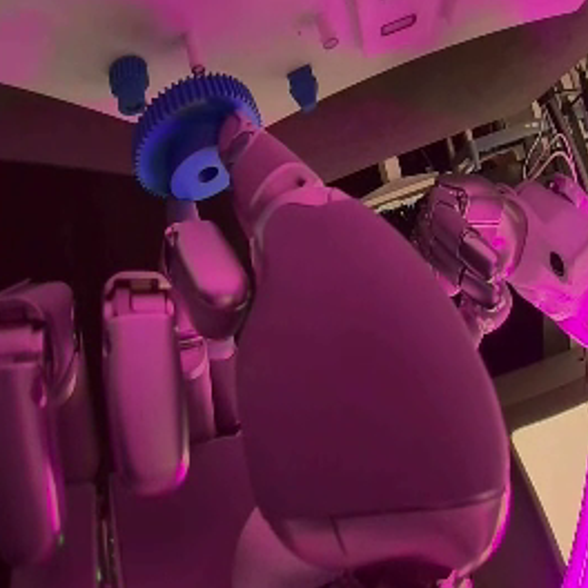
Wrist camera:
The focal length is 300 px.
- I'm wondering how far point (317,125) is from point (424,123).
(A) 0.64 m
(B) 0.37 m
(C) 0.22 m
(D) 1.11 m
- (C)
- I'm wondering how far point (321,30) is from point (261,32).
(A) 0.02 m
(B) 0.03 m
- (B)
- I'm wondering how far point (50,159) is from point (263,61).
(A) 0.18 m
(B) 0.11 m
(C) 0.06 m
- (A)
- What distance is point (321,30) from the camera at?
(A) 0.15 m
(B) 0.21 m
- (A)
